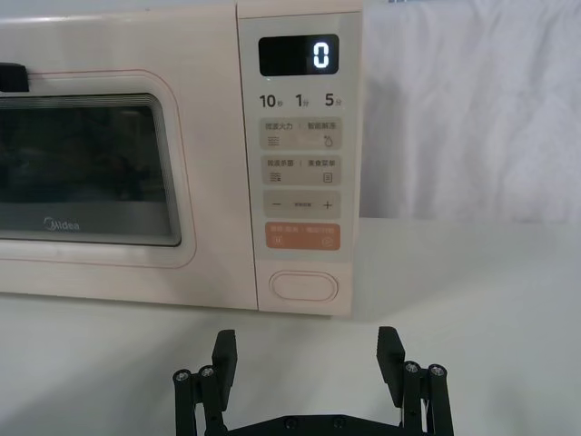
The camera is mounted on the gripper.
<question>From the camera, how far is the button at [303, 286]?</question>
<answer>Around 11.8in.</answer>
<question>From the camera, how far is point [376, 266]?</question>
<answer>Around 16.1in.</answer>
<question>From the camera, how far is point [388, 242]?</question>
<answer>Around 18.4in.</answer>
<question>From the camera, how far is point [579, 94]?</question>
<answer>Around 19.9in.</answer>
